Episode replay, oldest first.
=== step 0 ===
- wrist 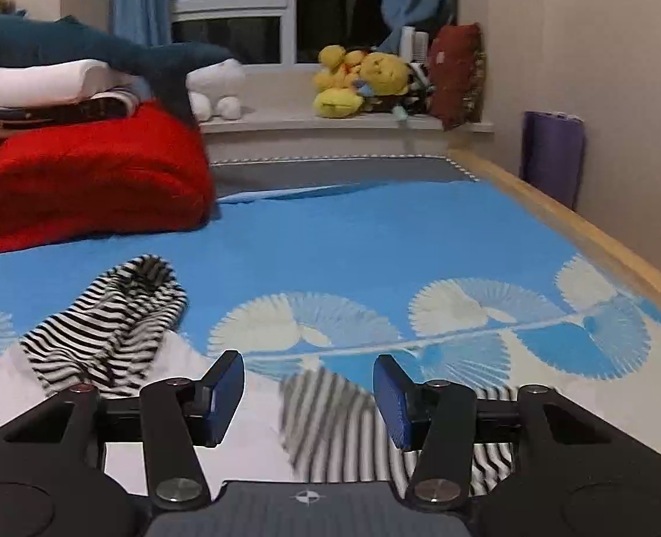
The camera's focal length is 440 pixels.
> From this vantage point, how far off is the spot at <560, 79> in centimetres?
Close to 126.8cm.
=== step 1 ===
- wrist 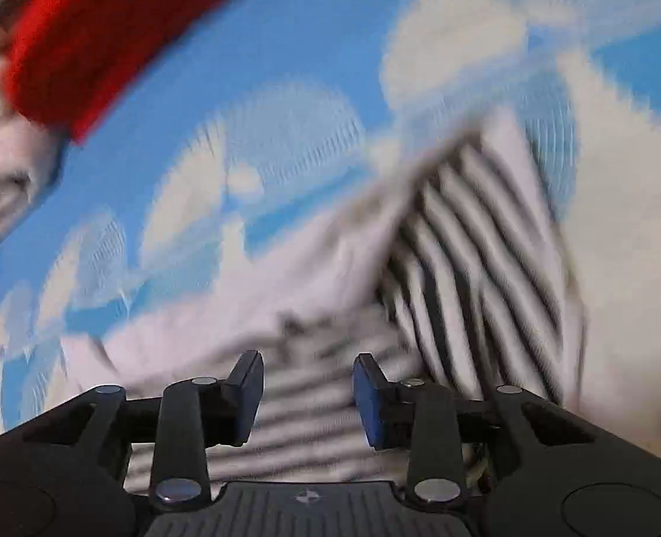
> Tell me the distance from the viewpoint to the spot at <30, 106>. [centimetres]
Close to 62.4cm.
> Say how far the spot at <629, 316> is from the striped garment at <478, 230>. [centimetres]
~9.3cm
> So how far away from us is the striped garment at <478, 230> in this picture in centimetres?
Its depth is about 21.1cm.
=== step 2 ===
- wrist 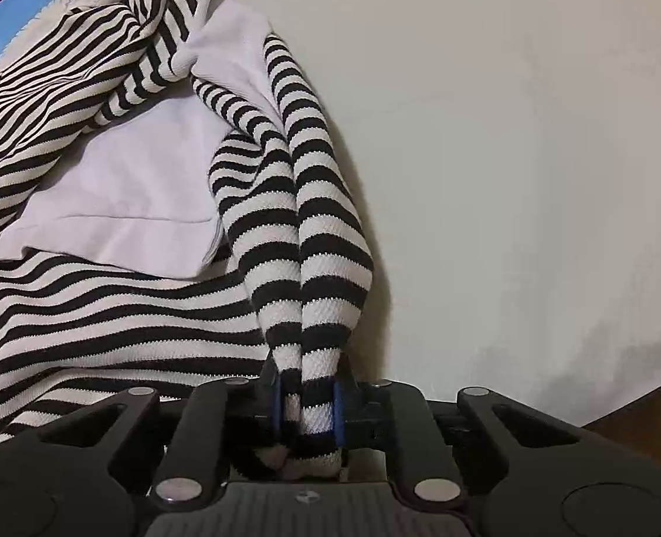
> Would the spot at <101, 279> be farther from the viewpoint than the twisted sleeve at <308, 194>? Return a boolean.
true
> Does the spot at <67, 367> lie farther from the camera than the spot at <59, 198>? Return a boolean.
false
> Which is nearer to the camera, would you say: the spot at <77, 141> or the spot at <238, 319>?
The closer one is the spot at <238, 319>.
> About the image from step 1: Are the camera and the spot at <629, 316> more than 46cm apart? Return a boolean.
false
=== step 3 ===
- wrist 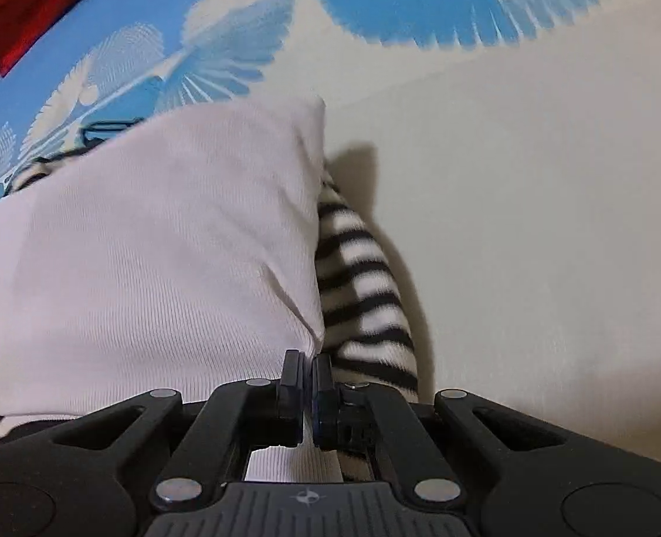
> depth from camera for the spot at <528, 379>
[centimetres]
About 17.0cm.
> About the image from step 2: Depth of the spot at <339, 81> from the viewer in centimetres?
Around 24.5cm.
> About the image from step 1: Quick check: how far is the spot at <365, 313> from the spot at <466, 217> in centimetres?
It's about 7.1cm.
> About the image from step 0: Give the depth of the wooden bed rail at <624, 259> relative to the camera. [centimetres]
74.3cm from the camera.
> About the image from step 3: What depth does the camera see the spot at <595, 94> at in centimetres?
I'd estimate 19.8cm.
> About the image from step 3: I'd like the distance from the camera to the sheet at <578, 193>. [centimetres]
The depth is 18.7cm.
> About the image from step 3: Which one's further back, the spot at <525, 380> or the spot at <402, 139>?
I think the spot at <402, 139>.
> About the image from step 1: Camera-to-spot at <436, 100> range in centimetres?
Looks like 30.3cm.
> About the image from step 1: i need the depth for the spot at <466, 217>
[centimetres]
The spot at <466, 217> sits about 21.7cm away.
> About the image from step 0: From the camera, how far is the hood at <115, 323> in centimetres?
Maybe 58.5cm.
